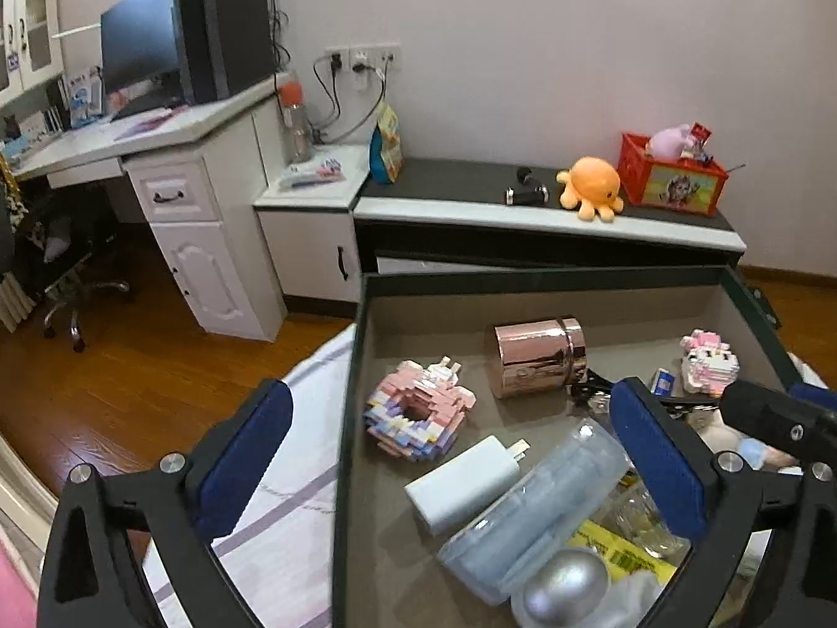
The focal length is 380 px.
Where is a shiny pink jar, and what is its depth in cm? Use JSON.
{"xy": [541, 355], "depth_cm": 20.7}
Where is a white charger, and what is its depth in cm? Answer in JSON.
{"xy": [466, 483], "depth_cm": 14.9}
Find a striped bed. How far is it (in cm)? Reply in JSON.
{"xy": [283, 514], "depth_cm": 16.5}
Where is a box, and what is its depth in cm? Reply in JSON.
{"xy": [384, 524], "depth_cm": 16.6}
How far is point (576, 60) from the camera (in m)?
1.003
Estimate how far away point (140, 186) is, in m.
0.762
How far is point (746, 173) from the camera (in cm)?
112.8
